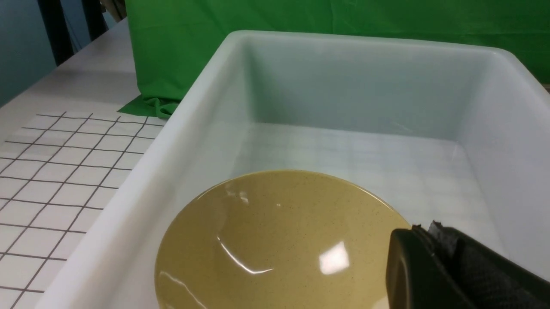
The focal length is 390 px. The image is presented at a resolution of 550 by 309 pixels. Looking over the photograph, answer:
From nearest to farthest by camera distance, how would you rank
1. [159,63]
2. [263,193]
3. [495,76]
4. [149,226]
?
[149,226], [263,193], [495,76], [159,63]

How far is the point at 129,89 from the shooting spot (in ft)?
2.520

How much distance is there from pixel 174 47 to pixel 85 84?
25.7 cm

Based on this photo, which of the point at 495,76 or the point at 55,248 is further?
the point at 495,76

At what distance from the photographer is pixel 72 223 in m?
0.468

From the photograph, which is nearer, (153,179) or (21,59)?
(153,179)

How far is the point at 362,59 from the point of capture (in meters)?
0.579

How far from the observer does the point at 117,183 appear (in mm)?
531

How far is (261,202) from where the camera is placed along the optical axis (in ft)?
1.329

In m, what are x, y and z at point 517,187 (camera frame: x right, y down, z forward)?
(0.271, 0.031, 0.438)

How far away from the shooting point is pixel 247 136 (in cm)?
62.7

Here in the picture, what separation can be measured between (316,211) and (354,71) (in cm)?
27.5

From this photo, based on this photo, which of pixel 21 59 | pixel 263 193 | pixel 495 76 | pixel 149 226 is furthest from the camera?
pixel 21 59

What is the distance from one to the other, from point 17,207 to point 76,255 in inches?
12.29

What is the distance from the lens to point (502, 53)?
544 millimetres

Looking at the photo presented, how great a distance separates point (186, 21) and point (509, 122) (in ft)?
1.589

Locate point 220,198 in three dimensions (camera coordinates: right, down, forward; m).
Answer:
(-0.055, 0.039, 0.385)

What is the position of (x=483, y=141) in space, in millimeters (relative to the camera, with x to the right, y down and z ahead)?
(287, -24, 540)

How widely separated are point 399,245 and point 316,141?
0.513 metres

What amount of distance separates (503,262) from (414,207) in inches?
16.54

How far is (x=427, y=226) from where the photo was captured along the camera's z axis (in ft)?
1.543

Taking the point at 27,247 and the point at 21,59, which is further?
the point at 21,59

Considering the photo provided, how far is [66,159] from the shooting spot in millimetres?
575
